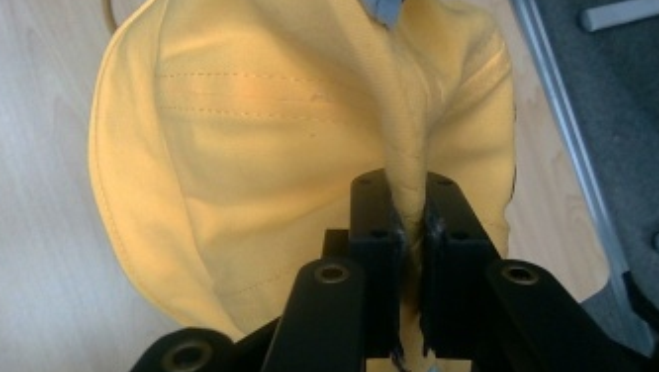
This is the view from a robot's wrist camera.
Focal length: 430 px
depth to point column 648, row 337:
1.251 m
point column 283, row 185 distance from point column 6, row 222:
0.308 m
point column 576, row 145 depth value:
1.266 m
depth at point column 610, row 218:
1.275 m
point column 6, row 222 distance from lens:
0.345 m
